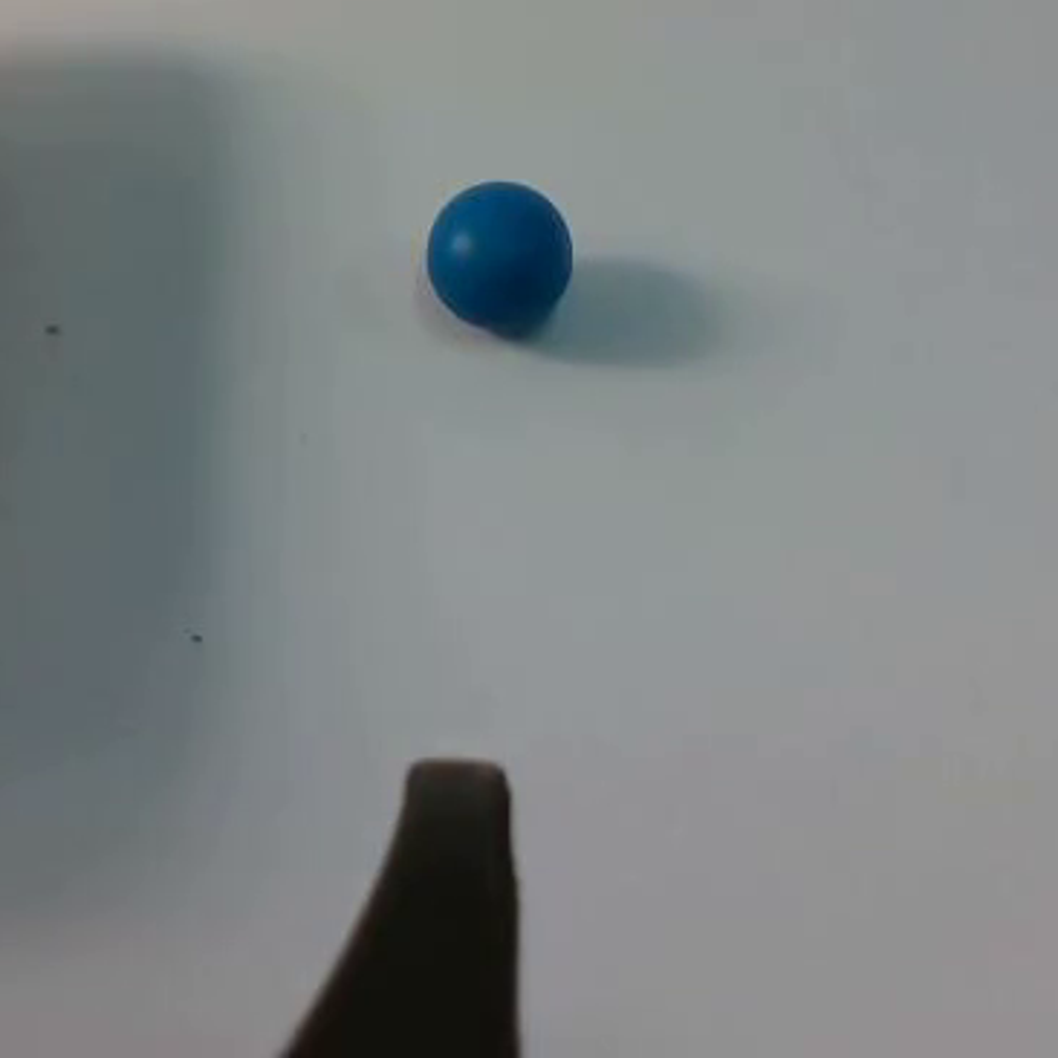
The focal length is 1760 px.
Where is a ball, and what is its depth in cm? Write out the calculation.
Pixel: (498, 247)
Endpoints: (448, 204), (553, 308)
Size in pixels = sqrt((553 - 448)^2 + (308 - 204)^2) = 148 px
Real size ≈ 4.3 cm
Distance = focal length * real size / size in pixels = 1760 * 4.3 / 148 = 51.1 cm
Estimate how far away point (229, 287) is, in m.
0.540
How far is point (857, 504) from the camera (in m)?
0.483
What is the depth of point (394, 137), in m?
0.585
